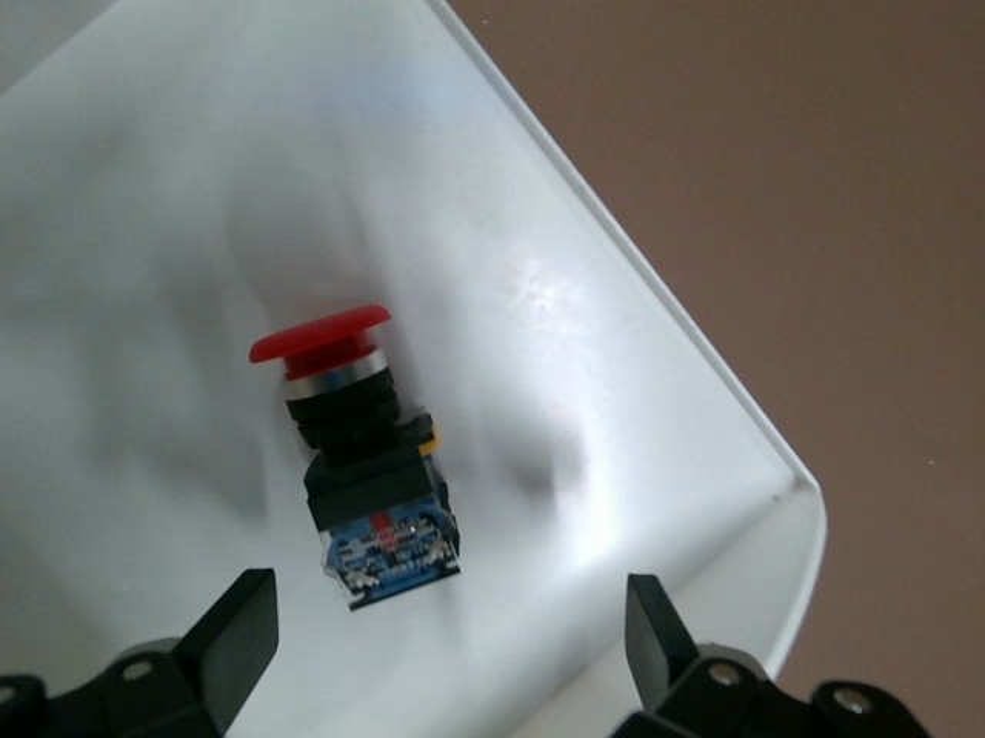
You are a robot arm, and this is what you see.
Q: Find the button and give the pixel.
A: x=356, y=462
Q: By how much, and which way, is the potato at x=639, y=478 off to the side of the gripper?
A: I can't answer that: there isn't a potato in the photo.
